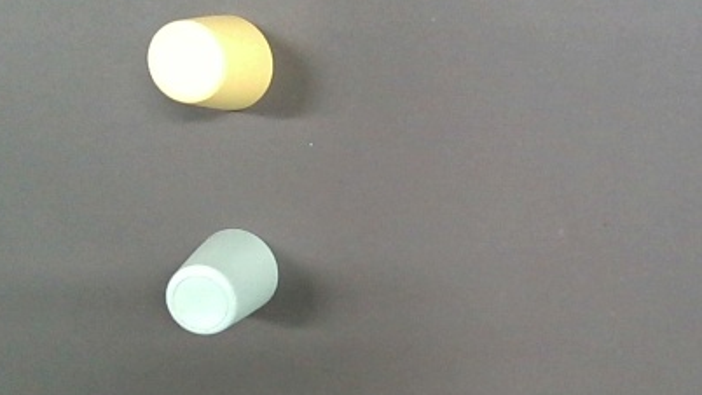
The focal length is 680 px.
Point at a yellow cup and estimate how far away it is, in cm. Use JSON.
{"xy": [208, 62], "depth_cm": 47.1}
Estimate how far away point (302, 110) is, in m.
0.558
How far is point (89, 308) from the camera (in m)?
0.614
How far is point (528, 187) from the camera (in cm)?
56.5
